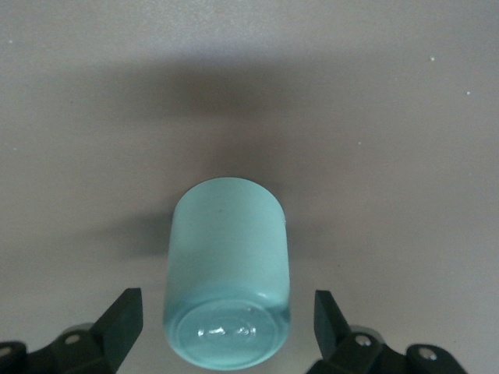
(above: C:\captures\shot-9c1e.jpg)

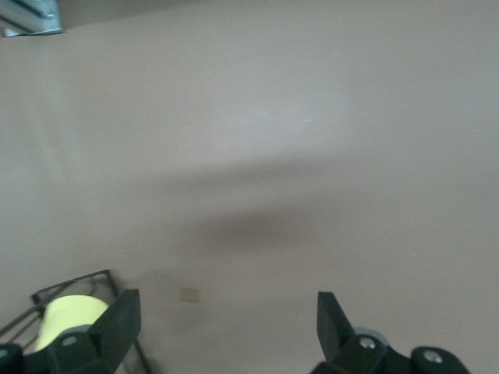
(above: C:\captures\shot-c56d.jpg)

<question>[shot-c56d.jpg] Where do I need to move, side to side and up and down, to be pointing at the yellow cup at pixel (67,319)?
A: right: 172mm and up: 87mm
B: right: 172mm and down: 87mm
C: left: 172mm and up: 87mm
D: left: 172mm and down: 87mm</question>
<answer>D: left: 172mm and down: 87mm</answer>
